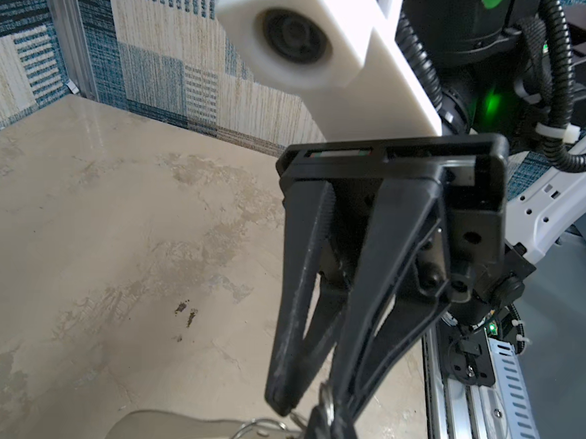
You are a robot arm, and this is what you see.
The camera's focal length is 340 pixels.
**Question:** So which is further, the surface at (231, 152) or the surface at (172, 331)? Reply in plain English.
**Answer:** Of the two, the surface at (231, 152) and the surface at (172, 331), the farther is the surface at (231, 152).

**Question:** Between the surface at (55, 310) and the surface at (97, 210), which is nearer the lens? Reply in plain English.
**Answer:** Between the surface at (97, 210) and the surface at (55, 310), the lens is nearest to the surface at (55, 310).

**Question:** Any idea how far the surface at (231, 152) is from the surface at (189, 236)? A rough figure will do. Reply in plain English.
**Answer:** distance from the surface at (231, 152) to the surface at (189, 236) is roughly 0.22 m

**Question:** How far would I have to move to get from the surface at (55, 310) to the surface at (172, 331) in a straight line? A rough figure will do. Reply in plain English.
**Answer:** The distance of the surface at (55, 310) from the surface at (172, 331) is about 0.12 m.

